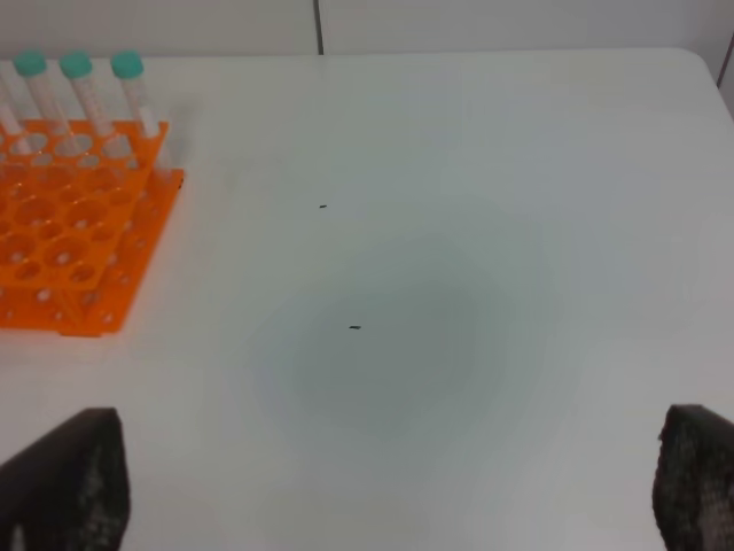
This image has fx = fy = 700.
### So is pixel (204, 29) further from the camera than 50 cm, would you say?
yes

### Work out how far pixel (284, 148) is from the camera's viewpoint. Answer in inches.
23.6 in

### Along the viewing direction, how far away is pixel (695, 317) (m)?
0.468 m

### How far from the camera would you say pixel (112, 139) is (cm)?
51.7 cm

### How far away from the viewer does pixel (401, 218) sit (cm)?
53.8 cm

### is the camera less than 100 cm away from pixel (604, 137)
yes

